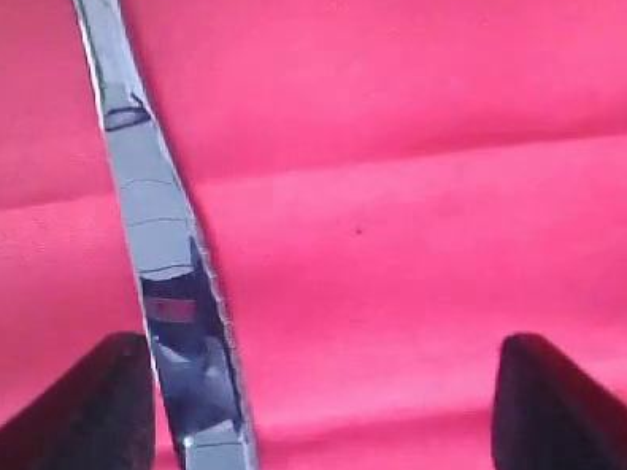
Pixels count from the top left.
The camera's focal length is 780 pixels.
From where the picture was taken, the spot at (x=45, y=99) is about 6.4 inches away.
The range from the camera to the spot at (x=264, y=123) is 6.3 inches.
From the lens, the spot at (x=584, y=75) is about 6.0 inches away.
The spot at (x=37, y=232) has a depth from the camera of 6.6 inches.
The distance from the camera to the spot at (x=230, y=223) is 6.4 inches.
The distance from the camera to the spot at (x=548, y=37) is 6.0 inches.
The Euclidean distance from the spot at (x=276, y=200) to the spot at (x=37, y=232) measures 2.0 inches.
In this image, the depth of the spot at (x=276, y=200) is roughly 6.4 inches.
